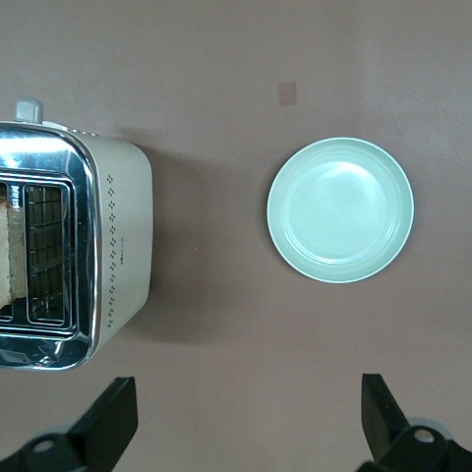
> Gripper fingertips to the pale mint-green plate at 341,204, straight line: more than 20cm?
Yep.
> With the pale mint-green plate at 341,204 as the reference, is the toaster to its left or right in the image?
Left.
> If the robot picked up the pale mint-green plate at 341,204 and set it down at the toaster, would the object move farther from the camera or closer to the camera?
Closer.
